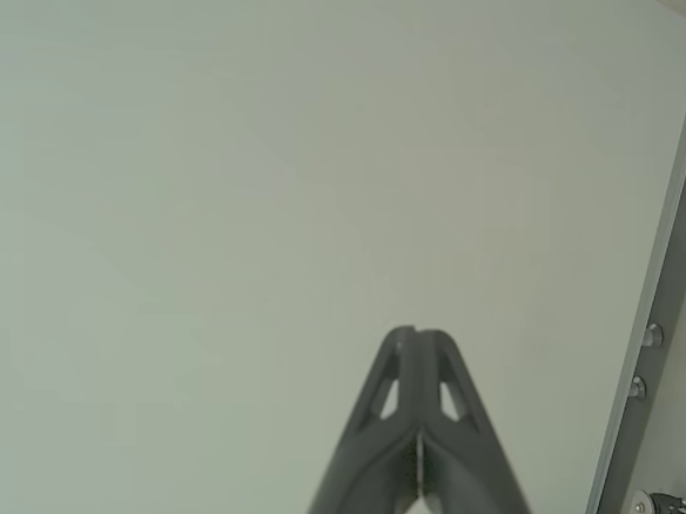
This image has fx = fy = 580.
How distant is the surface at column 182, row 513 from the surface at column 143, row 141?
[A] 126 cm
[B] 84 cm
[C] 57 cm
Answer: C
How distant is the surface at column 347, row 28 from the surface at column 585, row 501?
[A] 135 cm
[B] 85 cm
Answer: B
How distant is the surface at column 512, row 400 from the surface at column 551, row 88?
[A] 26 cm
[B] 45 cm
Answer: B
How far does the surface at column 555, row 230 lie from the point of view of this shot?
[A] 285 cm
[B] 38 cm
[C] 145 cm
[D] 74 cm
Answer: D
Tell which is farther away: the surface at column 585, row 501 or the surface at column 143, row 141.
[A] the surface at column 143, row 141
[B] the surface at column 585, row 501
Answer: B
